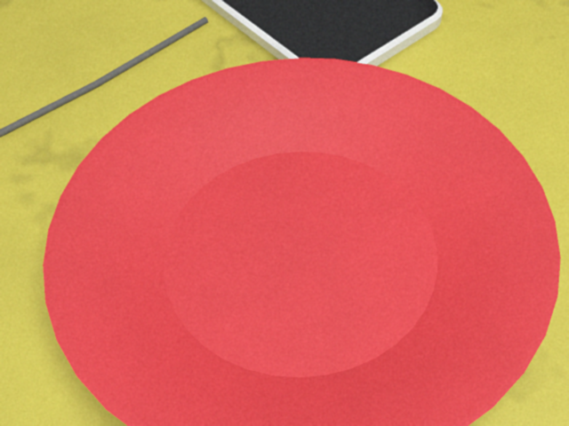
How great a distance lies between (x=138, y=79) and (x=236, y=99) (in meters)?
0.056

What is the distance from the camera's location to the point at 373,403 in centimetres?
22.0

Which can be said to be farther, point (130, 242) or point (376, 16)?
point (376, 16)

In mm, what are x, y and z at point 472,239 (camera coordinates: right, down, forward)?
(63, 9, 257)

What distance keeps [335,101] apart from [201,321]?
0.103m

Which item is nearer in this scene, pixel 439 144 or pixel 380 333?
pixel 380 333

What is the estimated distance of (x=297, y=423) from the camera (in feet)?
0.708

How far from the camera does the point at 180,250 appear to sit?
0.266 m

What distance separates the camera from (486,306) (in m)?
0.237

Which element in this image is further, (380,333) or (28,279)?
(28,279)

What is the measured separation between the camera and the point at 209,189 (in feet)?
0.927

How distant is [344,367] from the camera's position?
235mm

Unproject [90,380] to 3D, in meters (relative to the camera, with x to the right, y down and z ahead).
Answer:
(-0.056, 0.048, 0.220)

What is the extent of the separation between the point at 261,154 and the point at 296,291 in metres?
0.063

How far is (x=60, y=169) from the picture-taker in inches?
11.71

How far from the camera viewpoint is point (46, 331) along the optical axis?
0.253 m

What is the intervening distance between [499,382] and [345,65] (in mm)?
140
